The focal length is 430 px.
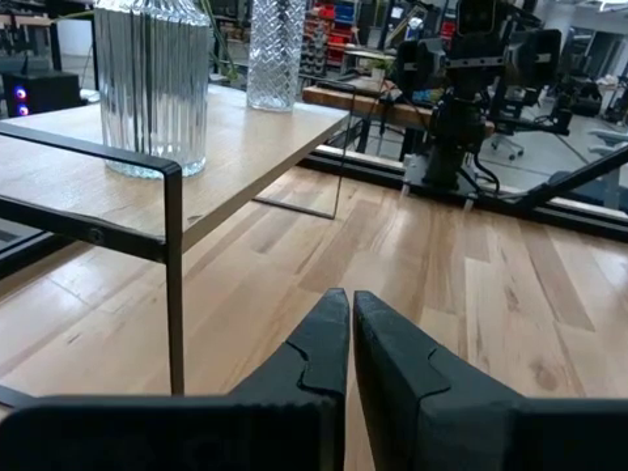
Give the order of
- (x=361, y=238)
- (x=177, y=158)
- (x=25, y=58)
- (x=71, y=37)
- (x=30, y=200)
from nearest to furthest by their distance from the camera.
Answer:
(x=30, y=200) → (x=177, y=158) → (x=361, y=238) → (x=25, y=58) → (x=71, y=37)

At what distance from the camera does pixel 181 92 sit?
0.762 ft

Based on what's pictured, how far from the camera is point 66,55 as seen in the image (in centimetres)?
382.9

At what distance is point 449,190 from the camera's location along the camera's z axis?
0.717 metres

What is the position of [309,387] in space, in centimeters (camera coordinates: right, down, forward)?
(-0.1, 2.2, 6.0)

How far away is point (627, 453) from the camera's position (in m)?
0.035

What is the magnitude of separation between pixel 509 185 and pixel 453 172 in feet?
0.653

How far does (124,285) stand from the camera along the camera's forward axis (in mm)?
399

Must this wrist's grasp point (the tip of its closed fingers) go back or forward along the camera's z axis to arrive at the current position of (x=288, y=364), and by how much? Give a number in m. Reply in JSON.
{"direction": "back", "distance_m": 0.042}

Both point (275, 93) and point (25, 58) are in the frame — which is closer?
point (275, 93)

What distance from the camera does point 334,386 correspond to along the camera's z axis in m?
0.061

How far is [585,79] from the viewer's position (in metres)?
1.532

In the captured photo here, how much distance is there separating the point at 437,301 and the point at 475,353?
0.258 feet

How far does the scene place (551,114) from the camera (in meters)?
1.686

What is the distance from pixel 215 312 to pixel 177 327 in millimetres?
185

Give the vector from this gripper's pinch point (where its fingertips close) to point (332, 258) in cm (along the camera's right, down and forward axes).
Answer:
(1.2, 0.7, 38.7)

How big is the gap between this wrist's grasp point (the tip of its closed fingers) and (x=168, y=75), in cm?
17.8

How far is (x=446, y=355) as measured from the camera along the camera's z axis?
7.0 centimetres

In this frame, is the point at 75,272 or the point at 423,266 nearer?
the point at 75,272

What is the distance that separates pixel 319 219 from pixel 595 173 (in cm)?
44.8

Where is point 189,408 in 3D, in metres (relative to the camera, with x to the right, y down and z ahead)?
(-0.010, 0.014, 0.034)

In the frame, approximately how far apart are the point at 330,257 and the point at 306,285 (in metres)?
0.072

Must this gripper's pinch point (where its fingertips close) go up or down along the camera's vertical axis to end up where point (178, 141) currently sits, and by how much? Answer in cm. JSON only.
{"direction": "up", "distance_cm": 7.4}

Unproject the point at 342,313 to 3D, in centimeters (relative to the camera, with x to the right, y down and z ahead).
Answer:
(0.6, 1.7, 9.0)

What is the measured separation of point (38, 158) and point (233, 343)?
0.632ft

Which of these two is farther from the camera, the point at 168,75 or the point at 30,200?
the point at 168,75

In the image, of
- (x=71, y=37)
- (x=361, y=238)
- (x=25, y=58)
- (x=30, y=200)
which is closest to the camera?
(x=30, y=200)
